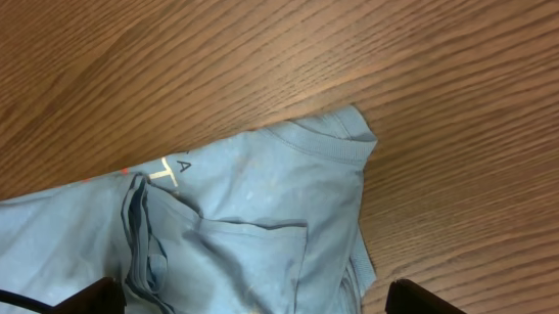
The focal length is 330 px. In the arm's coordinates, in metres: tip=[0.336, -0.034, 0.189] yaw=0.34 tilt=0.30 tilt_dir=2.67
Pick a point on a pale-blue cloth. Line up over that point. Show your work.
Pale-blue cloth: pixel (220, 227)
Spot straight below the gripper: (302, 171)
Gap right in the image ≈ -0.072 m
Gap up in the image ≈ -0.055 m
Image right, in the arm's axes = (cos(yaw), sin(yaw)) = (cos(0.34), sin(0.34)) = (0.943, 0.333)
Image up, in the arm's axes = (-sin(yaw), cos(yaw)) = (-0.333, 0.943)
Move = gap right * image right + gap up * image up = -0.072 * (0.943, 0.333) + (-0.055) * (-0.333, 0.943) = (-0.050, -0.076) m
Target = tip + move = (0.336, -0.034) + (-0.050, -0.076) = (0.286, -0.110) m
Distance to move = sqrt((-0.050)^2 + (-0.076)^2) = 0.091 m
Lined up already (within 0.02 m)? 0.091 >= 0.02, so no
